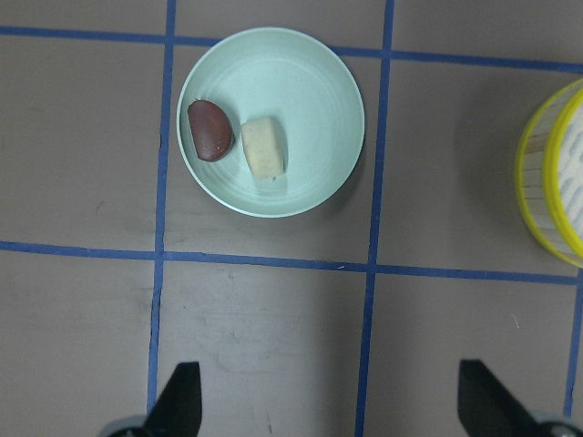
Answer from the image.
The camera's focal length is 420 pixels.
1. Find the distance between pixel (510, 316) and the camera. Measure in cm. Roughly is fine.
48 cm
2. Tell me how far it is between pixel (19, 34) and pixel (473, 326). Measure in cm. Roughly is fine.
61 cm
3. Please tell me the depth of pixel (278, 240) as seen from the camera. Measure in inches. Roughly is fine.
19 in
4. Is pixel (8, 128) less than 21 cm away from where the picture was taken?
No
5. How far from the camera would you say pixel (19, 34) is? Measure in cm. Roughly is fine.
47 cm
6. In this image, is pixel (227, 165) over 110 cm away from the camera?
No
